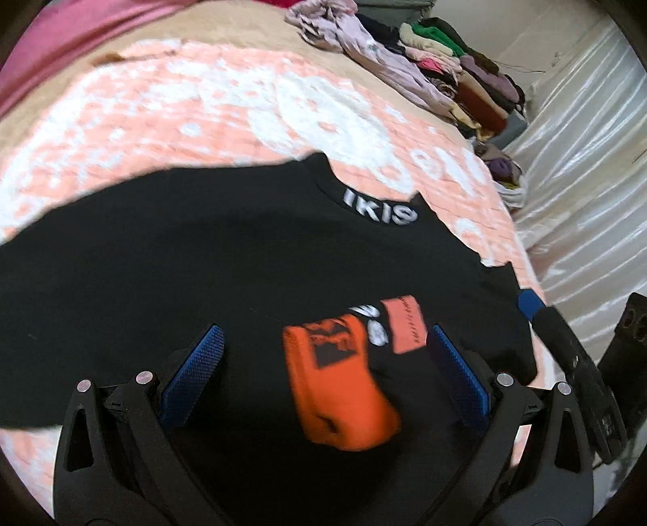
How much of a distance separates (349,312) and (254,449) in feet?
0.348

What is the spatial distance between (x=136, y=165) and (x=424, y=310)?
27.3 cm

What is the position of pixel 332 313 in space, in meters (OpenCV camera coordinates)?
(0.006, 0.035, 0.156)

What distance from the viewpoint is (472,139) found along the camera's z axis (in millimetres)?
1291

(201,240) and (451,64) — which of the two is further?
(451,64)

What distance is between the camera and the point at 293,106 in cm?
28.2

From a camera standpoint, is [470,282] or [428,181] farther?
[428,181]

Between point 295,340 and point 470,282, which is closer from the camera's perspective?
point 295,340

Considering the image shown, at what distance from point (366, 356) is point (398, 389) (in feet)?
0.120

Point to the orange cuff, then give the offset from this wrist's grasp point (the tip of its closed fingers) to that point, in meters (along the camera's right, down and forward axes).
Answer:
[339, 388], offset (0.010, 0.041, 0.001)

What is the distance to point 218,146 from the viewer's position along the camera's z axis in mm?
195

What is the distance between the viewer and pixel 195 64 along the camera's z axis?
248 millimetres

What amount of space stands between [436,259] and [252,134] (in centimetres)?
22.9

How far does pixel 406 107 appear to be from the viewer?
531 mm

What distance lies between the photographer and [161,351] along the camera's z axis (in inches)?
3.79

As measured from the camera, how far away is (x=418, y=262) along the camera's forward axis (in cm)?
22.4

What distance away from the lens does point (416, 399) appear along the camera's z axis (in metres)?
0.150

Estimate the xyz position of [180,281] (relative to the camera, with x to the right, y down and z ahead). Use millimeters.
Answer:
(-76, 12, 117)
